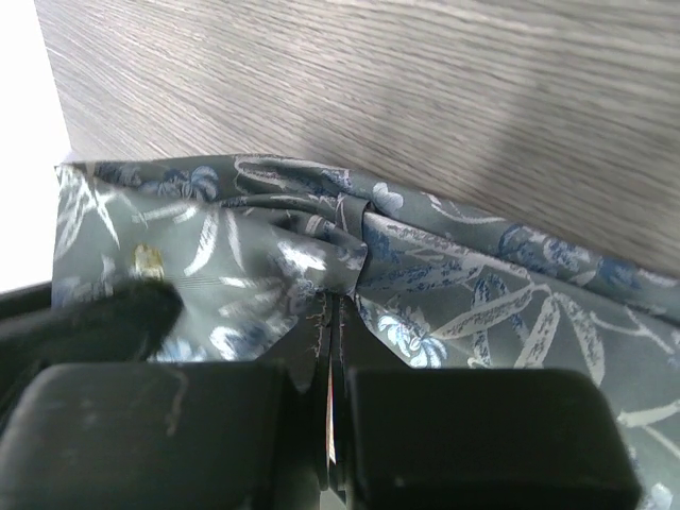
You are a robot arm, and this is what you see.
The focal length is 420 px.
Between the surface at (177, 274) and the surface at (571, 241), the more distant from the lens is the surface at (177, 274).
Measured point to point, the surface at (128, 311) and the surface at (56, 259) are 1 inch apart.
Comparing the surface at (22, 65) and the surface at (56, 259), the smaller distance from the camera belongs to the surface at (56, 259).
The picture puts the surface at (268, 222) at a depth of 5 inches.
